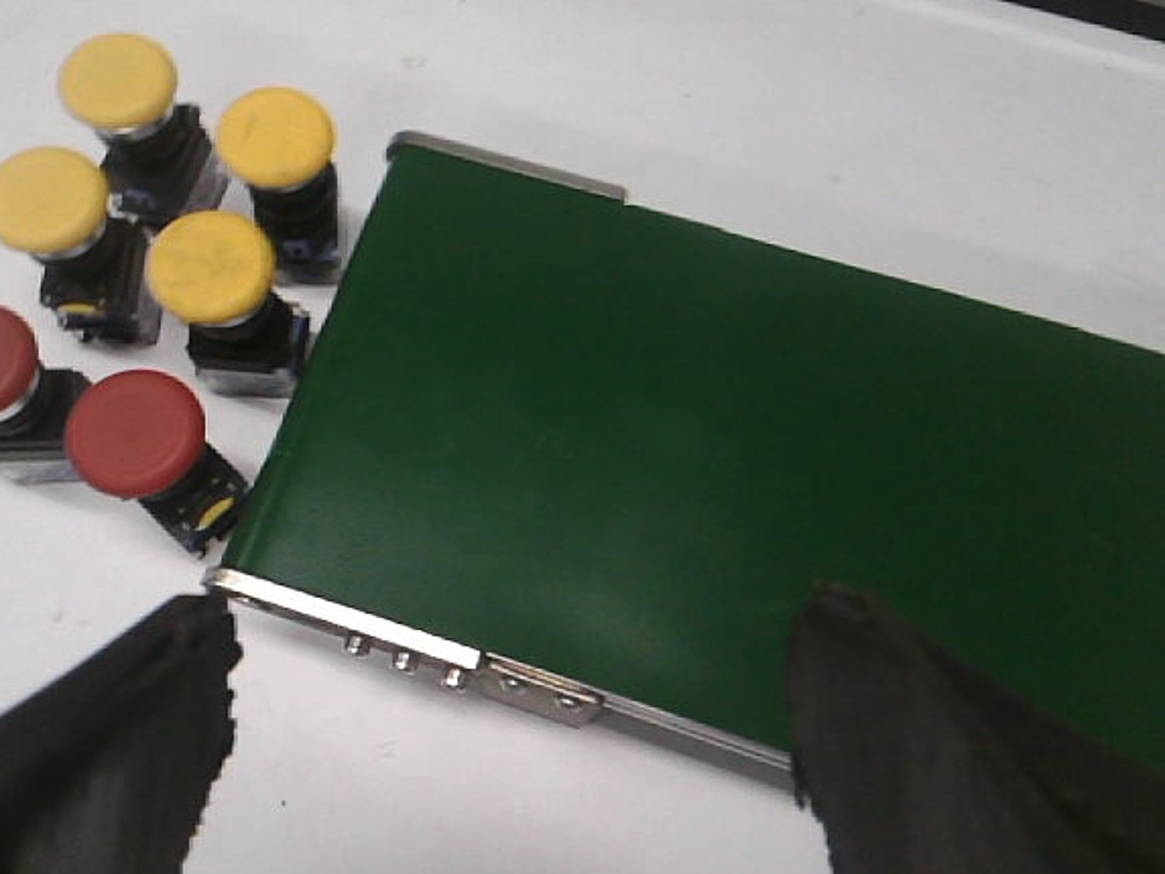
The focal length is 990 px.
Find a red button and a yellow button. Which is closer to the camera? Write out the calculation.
Red button: pixel (137, 427), depth ≈ 28.0 cm
Yellow button: pixel (277, 133), depth ≈ 32.1 cm
Compare the depths: 28.0 < 32.1
Answer: red button
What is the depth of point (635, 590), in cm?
27.5
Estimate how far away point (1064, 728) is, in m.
0.082
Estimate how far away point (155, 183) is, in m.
0.355
